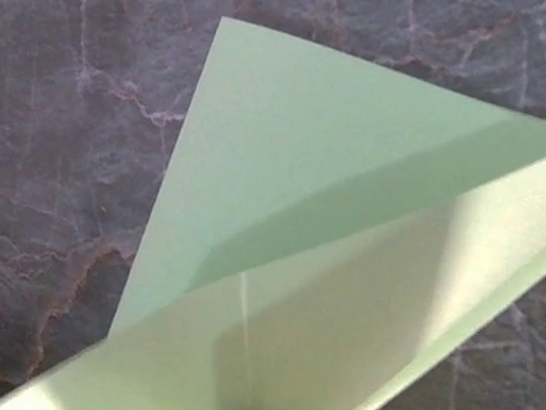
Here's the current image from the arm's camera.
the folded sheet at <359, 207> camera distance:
4.1 in.
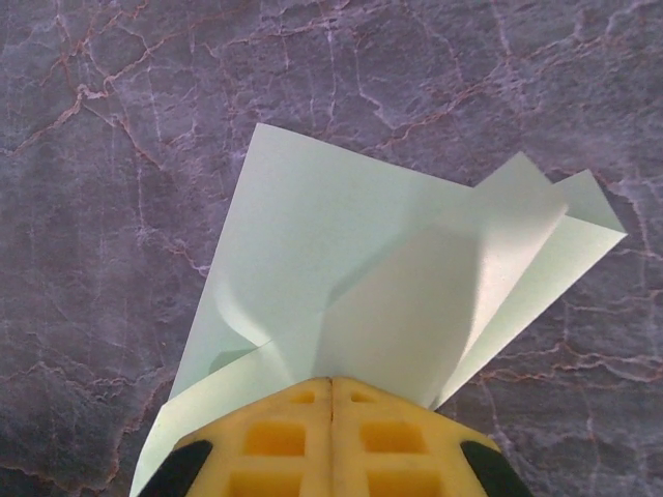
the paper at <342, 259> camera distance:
3.7 in.
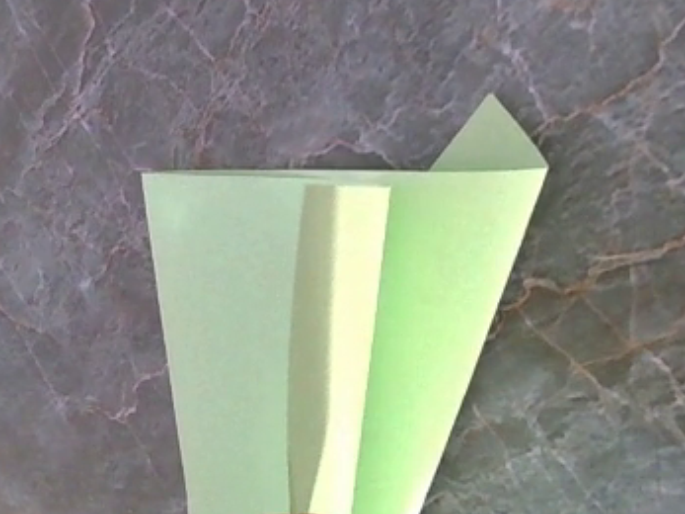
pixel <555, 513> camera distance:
4.6 in.
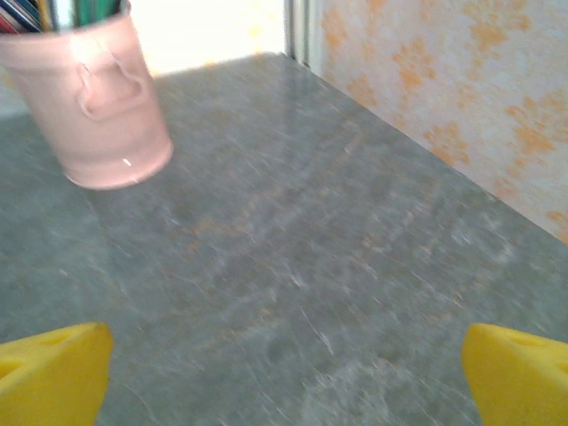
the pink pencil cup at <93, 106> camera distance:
9.2 in.
